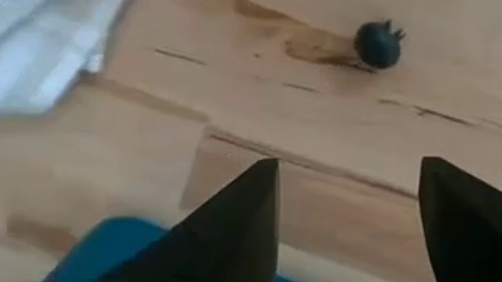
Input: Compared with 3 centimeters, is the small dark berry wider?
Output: Nope
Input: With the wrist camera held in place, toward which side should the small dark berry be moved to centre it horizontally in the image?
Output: left
